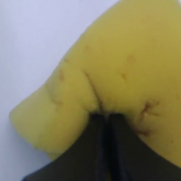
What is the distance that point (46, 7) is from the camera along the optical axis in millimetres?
150

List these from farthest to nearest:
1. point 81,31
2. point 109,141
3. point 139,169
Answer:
point 81,31 → point 109,141 → point 139,169

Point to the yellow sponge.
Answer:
[139,73]

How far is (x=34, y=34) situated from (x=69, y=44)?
2.7cm

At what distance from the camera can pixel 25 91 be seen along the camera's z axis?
162 millimetres

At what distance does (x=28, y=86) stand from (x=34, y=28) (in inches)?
1.70

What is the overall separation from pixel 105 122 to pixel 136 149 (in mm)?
29

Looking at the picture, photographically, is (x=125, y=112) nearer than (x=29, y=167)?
Yes

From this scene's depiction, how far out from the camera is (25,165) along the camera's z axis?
0.169 meters

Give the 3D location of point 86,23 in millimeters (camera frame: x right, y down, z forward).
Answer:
(-3, -48, 149)

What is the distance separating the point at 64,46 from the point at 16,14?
0.133ft

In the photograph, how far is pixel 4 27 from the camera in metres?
0.156

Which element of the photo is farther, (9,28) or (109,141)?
(9,28)

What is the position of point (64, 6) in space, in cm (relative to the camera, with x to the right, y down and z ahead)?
(-1.9, -6.0, 14.9)

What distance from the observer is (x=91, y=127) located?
0.315 ft

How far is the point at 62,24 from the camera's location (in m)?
0.151

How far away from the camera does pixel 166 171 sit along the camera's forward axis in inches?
2.38

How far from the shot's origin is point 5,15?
15.4 cm
